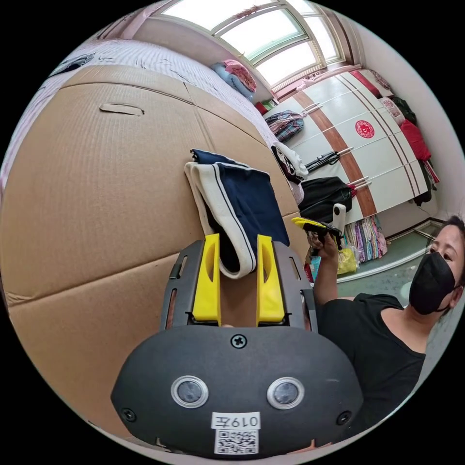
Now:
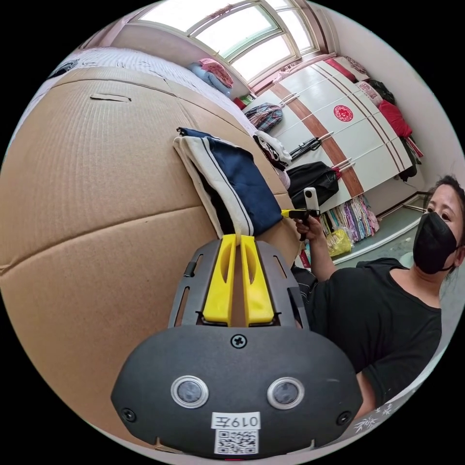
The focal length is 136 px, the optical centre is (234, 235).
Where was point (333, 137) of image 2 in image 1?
[353, 153]
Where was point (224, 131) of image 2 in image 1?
[241, 146]
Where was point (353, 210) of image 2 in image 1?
[363, 230]
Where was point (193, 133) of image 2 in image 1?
[206, 159]
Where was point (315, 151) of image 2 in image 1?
[332, 166]
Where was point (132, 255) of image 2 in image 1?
[145, 297]
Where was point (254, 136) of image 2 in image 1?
[272, 147]
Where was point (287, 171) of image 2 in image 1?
[302, 183]
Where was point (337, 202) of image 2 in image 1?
[348, 220]
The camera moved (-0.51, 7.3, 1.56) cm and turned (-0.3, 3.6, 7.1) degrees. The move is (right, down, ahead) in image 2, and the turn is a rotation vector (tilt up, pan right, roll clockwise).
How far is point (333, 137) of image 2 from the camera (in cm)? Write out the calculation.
Match in image 1: (353, 153)
Lens distortion: too large to triangulate
Depth ≈ 152.5 cm
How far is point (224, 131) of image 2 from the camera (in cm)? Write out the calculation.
Match in image 1: (241, 146)
Lens distortion: too large to triangulate
Depth ≈ 50.9 cm
